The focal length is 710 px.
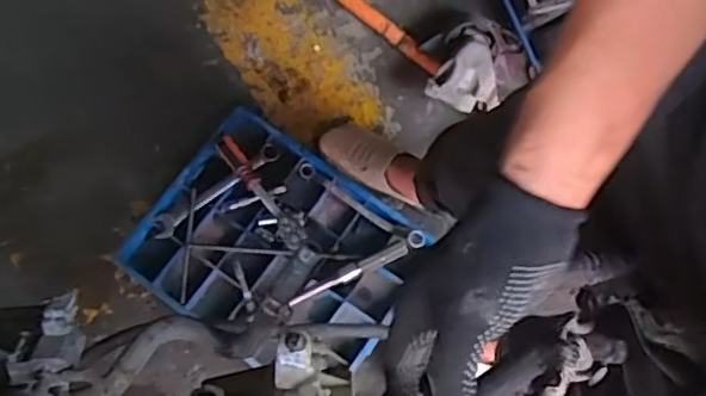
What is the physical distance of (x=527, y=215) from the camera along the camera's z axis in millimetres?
364

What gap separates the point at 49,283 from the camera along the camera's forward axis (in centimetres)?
128.8

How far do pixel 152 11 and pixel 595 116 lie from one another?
1261mm

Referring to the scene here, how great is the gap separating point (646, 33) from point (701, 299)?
0.542 ft

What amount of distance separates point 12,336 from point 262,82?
3.130ft

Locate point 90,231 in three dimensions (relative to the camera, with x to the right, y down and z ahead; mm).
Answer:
(-489, 63, 1320)

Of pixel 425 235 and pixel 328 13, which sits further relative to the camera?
pixel 328 13

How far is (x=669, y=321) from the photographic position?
1.450ft

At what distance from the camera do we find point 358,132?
4.343 feet

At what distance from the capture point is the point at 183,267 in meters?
1.26

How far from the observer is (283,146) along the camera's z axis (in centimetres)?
130.7

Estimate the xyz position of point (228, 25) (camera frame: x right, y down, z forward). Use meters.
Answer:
(-0.253, -0.350, 1.440)

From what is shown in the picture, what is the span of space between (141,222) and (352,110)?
17.81 inches

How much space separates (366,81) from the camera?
1412mm

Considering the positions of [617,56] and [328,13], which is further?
[328,13]

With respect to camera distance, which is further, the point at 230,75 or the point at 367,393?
the point at 230,75

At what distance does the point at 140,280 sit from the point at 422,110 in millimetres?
619

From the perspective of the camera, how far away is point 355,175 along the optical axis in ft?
4.23

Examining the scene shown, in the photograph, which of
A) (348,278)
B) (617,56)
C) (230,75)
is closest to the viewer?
(617,56)

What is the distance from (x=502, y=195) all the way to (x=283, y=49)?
112.0 centimetres

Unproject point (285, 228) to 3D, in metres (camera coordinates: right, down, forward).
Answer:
(-0.120, 0.054, 1.268)

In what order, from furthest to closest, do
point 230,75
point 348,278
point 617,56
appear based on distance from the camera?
point 230,75
point 348,278
point 617,56

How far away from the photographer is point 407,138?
1.33m
